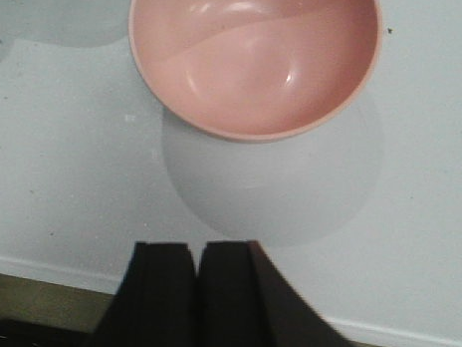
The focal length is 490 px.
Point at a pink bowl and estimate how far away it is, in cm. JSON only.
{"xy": [256, 19], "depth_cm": 31.7}
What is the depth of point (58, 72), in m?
0.326
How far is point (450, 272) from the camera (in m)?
0.279
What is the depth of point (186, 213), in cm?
29.5
